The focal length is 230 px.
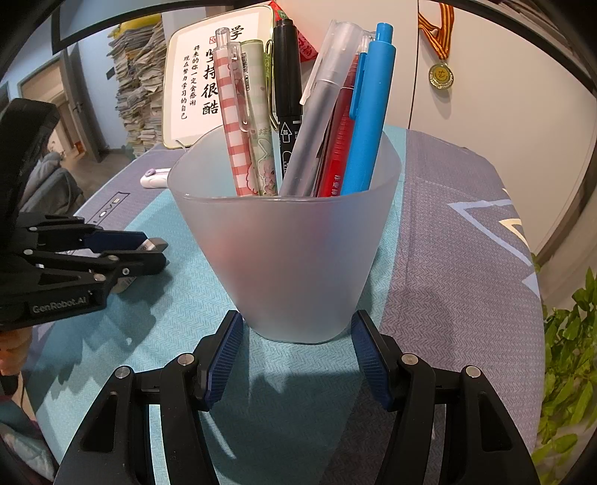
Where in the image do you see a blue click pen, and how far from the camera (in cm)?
[369,123], 6.4 cm

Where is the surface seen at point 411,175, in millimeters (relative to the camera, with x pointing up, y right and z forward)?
(86, 123, 215)

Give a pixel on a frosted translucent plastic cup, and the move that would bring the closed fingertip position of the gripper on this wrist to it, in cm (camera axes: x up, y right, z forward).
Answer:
(283, 254), offset (3.7, -0.5, -6.8)

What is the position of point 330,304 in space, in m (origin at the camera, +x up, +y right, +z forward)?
(-0.019, 0.012, 0.084)

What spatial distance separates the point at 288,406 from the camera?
0.312 feet

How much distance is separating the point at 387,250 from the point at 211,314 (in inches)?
4.91

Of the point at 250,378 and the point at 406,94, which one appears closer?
the point at 250,378

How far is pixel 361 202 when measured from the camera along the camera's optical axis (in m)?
0.053

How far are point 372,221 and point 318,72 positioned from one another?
0.181 feet

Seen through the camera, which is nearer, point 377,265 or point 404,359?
point 404,359

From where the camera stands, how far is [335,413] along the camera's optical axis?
0.091m

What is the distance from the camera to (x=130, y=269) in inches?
4.78

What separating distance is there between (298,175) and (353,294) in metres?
0.050

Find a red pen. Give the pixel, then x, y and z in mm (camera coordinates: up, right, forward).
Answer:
(341, 157), at (34, 16, 74)

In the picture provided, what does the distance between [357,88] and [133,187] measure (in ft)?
1.018

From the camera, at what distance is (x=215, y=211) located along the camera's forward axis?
0.052 m

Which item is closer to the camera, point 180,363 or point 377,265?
point 180,363

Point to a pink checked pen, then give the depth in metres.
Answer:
(233, 123), 0.076 metres

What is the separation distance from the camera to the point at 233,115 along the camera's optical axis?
0.075 metres

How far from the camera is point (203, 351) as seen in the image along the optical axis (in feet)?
0.262

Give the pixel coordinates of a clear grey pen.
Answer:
(317, 123)

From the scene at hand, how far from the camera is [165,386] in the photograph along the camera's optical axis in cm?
5.7

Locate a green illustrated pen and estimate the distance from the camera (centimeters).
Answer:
(258, 111), 7.7 centimeters
